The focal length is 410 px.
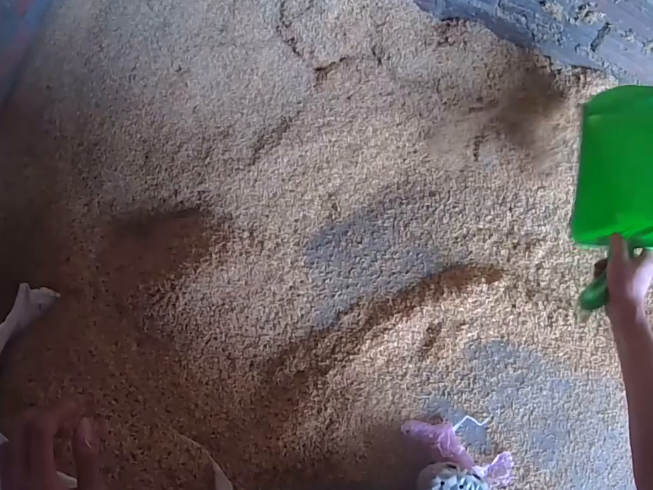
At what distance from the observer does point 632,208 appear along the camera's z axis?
0.585 metres

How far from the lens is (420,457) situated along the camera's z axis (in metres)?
0.564

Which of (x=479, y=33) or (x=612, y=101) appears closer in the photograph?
(x=612, y=101)

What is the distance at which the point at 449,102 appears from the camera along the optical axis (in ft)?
2.486

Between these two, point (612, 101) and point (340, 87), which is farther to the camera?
point (340, 87)

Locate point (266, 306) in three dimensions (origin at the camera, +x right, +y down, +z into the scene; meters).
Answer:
(-0.100, 0.098, 0.665)

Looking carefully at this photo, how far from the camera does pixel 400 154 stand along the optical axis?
0.781 meters

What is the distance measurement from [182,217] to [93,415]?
0.383 metres

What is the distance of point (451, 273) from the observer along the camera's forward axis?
69.7cm

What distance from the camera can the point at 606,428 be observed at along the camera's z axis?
1.850 feet

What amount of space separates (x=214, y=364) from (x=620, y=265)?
61.2 cm

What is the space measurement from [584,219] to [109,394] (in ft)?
2.626

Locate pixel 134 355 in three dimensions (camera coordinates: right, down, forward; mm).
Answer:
(-298, 152, 559)

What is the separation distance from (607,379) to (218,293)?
0.708 m

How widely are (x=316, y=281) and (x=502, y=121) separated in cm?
48.0

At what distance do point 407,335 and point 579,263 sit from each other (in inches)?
15.14

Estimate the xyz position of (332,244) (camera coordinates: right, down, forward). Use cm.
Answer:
(1.0, -0.2, 73.4)

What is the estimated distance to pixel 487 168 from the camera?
2.526ft

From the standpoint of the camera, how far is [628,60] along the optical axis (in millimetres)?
574

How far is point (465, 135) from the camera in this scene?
775 mm

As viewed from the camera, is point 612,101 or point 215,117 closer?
point 612,101
